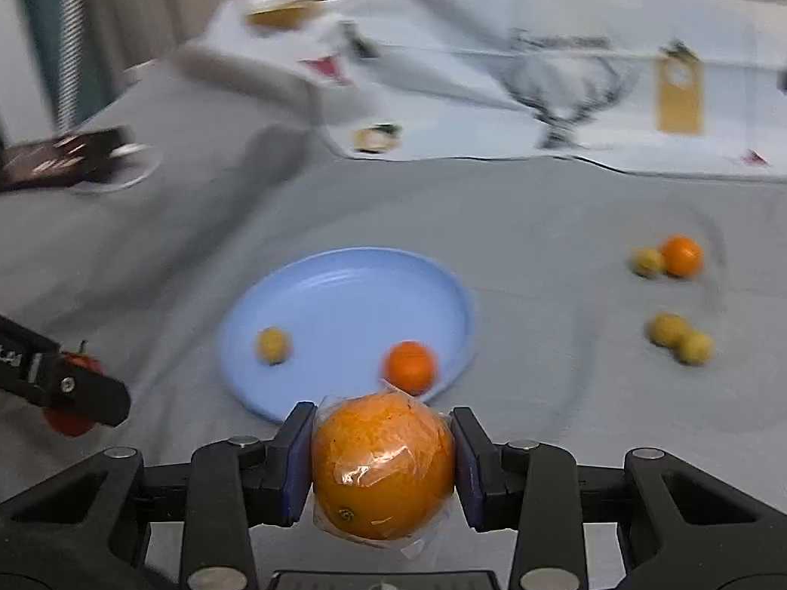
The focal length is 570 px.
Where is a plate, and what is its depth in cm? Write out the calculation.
Position in the image: (345, 305)
Edges: (218, 349), (473, 312)
Size in the image = sqrt((473 - 218)^2 + (349 - 312)^2) = 258 px
Physical size ≈ 19.6 cm
Distance from the camera = focal length * physical size / size in the image = 570 * 19.6 / 258 = 43.3 cm
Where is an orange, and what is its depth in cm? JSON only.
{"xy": [383, 452], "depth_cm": 10.9}
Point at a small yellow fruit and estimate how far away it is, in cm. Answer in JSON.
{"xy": [668, 329], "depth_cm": 38.5}
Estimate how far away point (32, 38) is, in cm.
84.9
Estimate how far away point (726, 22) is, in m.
0.53
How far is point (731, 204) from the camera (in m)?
0.49
